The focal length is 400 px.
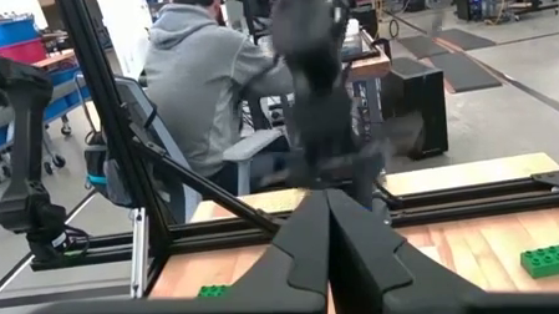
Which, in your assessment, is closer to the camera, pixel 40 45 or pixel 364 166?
pixel 364 166

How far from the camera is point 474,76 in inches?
147.97

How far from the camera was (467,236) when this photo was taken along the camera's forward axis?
63.0 centimetres

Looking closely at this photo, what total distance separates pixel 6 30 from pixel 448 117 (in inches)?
147.27

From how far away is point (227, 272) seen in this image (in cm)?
68.5

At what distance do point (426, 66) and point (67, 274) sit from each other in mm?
2443

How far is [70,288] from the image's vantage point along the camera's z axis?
2126 millimetres

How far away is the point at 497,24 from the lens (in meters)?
5.341

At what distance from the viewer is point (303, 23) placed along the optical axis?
37.4cm

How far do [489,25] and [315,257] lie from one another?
6.399 metres

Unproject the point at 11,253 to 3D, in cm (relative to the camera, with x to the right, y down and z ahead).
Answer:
(-167.5, 60.3, 257.8)

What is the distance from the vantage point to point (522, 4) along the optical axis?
528.1cm

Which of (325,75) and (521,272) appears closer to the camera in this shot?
(325,75)

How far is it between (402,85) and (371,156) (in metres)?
2.115

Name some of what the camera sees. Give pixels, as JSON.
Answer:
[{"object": "grey hoodie", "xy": [204, 75]}]

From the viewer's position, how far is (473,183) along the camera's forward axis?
738 millimetres

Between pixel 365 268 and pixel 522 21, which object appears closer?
pixel 365 268

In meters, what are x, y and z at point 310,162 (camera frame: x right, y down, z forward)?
(0.032, 0.005, 0.414)
